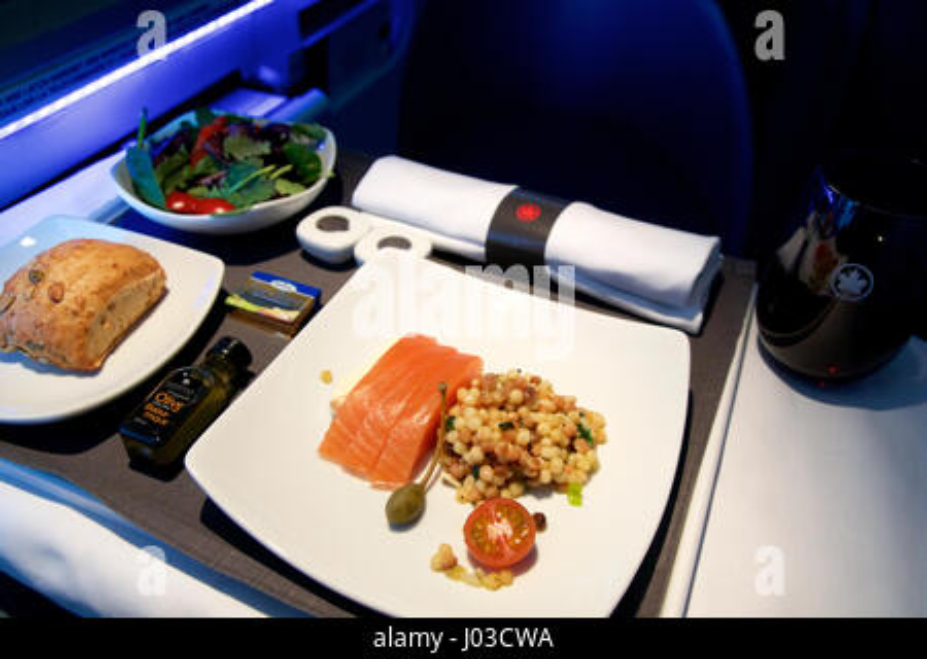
From this photo, how wide is the small olive oil bottle?
A. 28 millimeters
B. 58 millimeters
A
Longest visible extent of the salad bowl?
A. 46 millimeters
B. 113 millimeters
C. 29 millimeters
D. 72 millimeters
B
How much is the width of the smoked salmon slice at pixel (396, 410)?
A. 88 millimeters
B. 374 millimeters
C. 42 millimeters
D. 181 millimeters
C
What's the overall length of the rolled white napkin?
A. 128 millimeters
B. 459 millimeters
C. 299 millimeters
D. 196 millimeters
D
Distance from the rolled white napkin at pixel (571, 239) to the small olive oil bottle at pixel (184, 406)?
A. 106 millimeters
B. 52 millimeters
C. 218 millimeters
C
